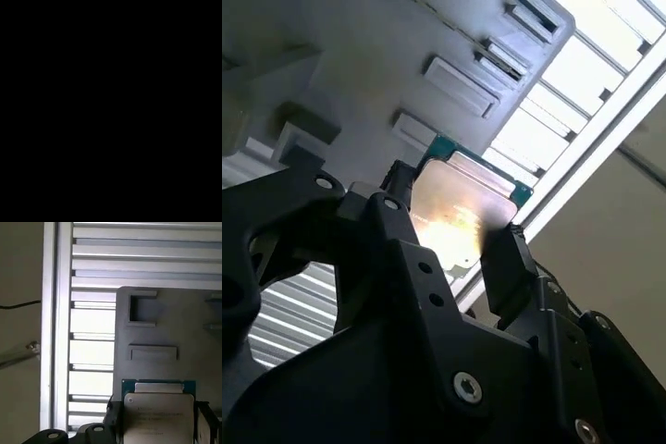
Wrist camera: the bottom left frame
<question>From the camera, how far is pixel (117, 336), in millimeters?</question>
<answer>315 millimeters</answer>
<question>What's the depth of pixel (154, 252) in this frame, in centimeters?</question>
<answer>31.4 centimeters</answer>
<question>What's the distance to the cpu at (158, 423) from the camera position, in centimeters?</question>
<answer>15.2 centimeters</answer>
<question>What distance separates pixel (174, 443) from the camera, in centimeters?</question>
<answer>15.1 centimeters</answer>
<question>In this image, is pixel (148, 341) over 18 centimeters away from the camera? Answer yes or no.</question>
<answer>yes</answer>
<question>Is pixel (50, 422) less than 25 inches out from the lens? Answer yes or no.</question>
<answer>yes</answer>
